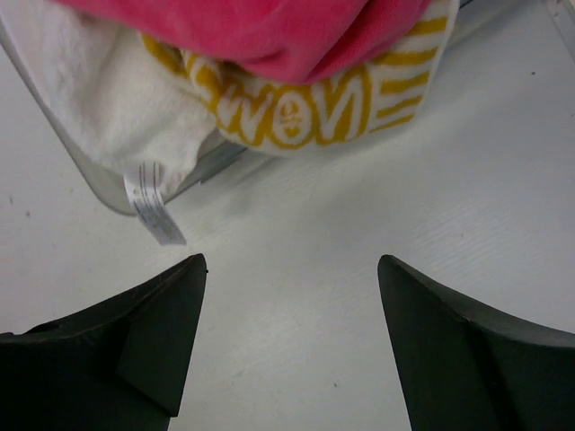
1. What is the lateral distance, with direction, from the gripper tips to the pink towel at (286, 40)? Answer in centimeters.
0.3 centimeters to the left
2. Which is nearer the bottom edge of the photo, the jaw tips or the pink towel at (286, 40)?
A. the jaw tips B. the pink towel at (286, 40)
A.
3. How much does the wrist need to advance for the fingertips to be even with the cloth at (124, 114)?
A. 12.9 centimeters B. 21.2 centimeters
A.
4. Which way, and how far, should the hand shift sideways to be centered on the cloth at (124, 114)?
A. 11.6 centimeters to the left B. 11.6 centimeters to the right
A.
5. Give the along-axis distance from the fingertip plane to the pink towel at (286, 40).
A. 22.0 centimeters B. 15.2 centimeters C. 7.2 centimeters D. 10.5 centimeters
D.
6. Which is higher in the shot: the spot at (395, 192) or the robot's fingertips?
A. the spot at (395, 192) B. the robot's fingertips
A.
